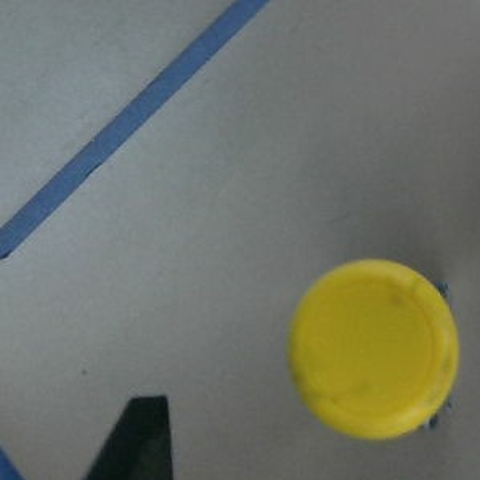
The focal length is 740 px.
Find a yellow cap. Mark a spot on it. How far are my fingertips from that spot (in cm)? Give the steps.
Where the fingertips would meet: at (393, 415), depth: about 16.0 cm
Yellow cap: at (374, 337), depth: about 16.3 cm
Ahead = object depth - fingertip depth = 16.3 - 16.0 = 0.3 cm
Right of the fingertips: about -0.4 cm
Down from the fingertips: about -1.6 cm
Total distance = sqrt(ahead^2 + right^2 + down^2) = sqrt(0.3^2 + (-0.4)^2 + (-1.6)^2) = 1.7 cm
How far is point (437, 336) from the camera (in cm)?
16.2
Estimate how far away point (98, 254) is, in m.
0.263
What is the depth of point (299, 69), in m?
0.267
